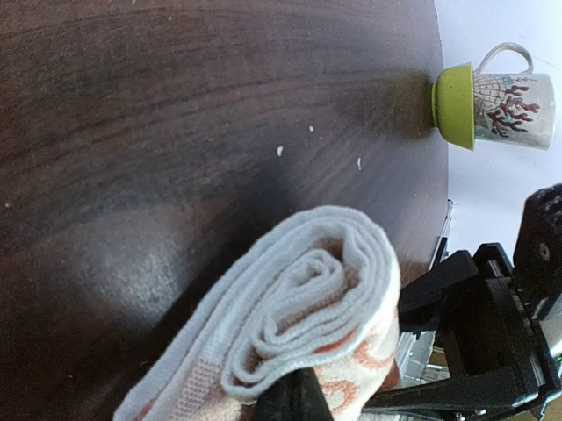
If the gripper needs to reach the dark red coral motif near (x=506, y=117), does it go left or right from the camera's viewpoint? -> Right.
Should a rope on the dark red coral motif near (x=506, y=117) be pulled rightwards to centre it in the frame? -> No.
